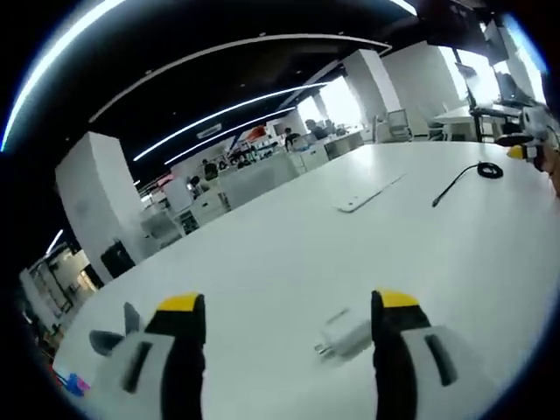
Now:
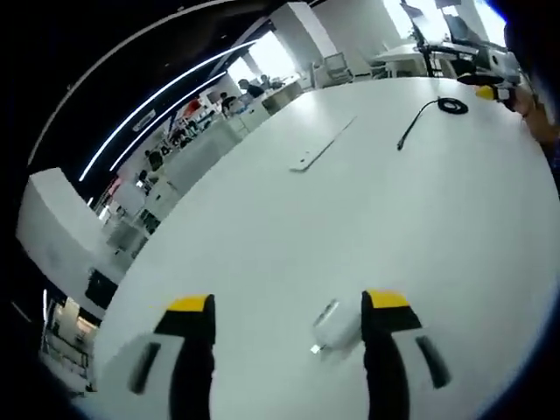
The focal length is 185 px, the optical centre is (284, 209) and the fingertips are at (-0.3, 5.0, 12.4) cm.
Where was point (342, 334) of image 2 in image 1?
[350, 336]
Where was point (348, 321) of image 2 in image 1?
[358, 325]
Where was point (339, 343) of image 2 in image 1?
[344, 344]
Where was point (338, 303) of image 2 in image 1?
[349, 312]
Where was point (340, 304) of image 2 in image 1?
[351, 313]
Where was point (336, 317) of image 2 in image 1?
[345, 322]
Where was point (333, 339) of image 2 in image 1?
[341, 339]
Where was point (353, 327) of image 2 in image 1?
[362, 331]
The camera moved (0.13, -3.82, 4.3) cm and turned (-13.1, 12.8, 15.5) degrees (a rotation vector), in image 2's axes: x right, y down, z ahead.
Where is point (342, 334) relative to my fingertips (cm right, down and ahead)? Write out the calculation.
In image 1: (350, 336)
Lens distortion: significant, but it mostly cancels in the depth
Corrected for the turn = (350, 336) rotated by (13.1, -12.8, -15.5) degrees = (323, 263)
Shift in y = 263 - 334 = -71 px
Pixels from centre = 263 - 209 = 54 px
Depth = (focal length * move down - pixels from centre * move ahead) / shift = (185 * (-3.82) - 54 * 4.3) / (-71) = (-706.7 - 232.2) / (-71) = -938.9 / (-71) = 13.2 cm
Right of the camera: about 5.2 cm
Down from the camera: about 11.2 cm
From the fingertips = (right, down, depth) - fingertips = (5.2, 11.2, 13.2) - (-0.3, 5.0, 12.4) = (5.5, 6.2, 0.8) cm
Would closing now pinch that exact spot? no
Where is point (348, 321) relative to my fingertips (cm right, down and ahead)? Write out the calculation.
In image 1: (358, 325)
Lens distortion: significant, but it mostly cancels in the depth
Corrected for the turn = (358, 325) rotated by (13.1, -12.8, -15.5) degrees = (327, 253)
Shift in y = 253 - 321 = -68 px
Pixels from centre = 253 - 209 = 44 px
Depth = (focal length * move down - pixels from centre * move ahead) / shift = (185 * (-3.82) - 44 * 4.3) / (-68) = (-706.7 - 189.2) / (-68) = -895.9 / (-68) = 13.2 cm
Right of the camera: about 5.6 cm
Down from the camera: about 9.7 cm
From the fingertips = (right, down, depth) - fingertips = (5.6, 9.7, 13.2) - (-0.3, 5.0, 12.4) = (5.9, 4.7, 0.8) cm
Would closing now pinch that exact spot? no
